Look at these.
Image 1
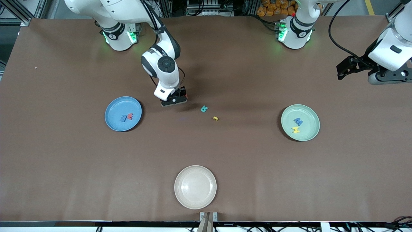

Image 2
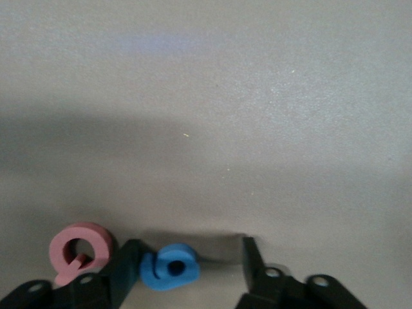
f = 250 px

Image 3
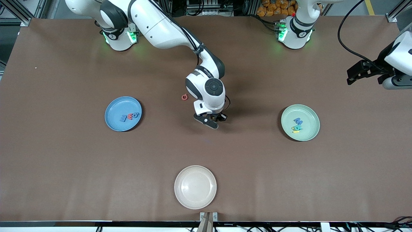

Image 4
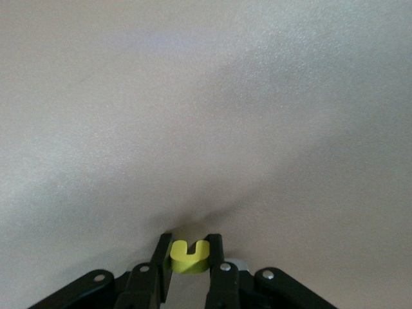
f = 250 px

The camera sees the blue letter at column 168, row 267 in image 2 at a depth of 143 millimetres.
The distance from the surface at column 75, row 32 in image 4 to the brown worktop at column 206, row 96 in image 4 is 86 millimetres.
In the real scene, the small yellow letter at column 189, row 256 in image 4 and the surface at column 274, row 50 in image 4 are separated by 127 millimetres, point to point.
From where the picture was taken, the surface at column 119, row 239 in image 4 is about 162 millimetres away.
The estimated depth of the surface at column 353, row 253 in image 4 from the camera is 159 millimetres.
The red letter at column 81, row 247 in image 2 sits 146 millimetres from the camera.
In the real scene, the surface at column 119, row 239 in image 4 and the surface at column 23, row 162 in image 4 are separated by 77 millimetres, point to point.
